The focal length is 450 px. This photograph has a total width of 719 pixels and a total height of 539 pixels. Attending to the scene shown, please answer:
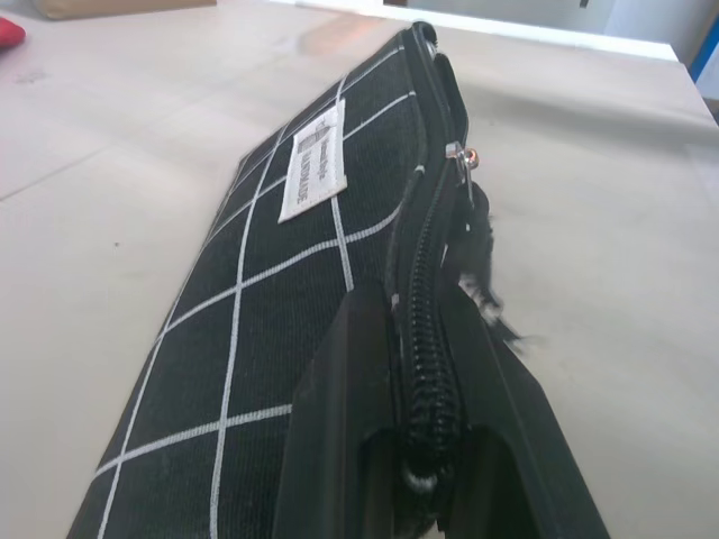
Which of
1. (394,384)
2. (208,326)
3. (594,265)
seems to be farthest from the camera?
(594,265)

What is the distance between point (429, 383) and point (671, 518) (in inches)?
4.58

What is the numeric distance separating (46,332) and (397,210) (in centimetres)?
15.2

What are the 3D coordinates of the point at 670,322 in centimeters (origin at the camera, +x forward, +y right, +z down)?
(18.5, 13.0, 2.3)

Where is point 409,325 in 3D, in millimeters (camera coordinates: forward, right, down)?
(71, 8, 9)

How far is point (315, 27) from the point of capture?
22.26 inches

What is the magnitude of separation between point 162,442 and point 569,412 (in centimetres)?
13.0

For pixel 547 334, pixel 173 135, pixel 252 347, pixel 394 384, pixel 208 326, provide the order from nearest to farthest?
pixel 394 384 < pixel 252 347 < pixel 208 326 < pixel 547 334 < pixel 173 135

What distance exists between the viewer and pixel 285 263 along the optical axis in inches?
5.36

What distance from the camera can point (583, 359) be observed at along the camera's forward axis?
0.168 meters

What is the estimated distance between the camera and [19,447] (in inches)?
5.41

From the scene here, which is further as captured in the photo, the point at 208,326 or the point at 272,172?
the point at 272,172

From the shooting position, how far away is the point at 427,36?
0.178 meters

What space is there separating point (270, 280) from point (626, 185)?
24.4 cm

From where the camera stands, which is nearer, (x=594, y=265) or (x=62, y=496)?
(x=62, y=496)

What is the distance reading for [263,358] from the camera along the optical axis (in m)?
0.117

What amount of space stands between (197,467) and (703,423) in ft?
0.536

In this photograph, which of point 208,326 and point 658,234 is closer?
point 208,326

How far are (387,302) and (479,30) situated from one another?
0.636 m

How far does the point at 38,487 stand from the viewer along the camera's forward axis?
0.127 m

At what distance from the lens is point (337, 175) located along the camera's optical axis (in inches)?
5.84

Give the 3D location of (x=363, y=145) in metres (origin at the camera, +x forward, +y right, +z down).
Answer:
(0.150, 0.001, -0.041)

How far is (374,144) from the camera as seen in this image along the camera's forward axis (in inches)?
5.69
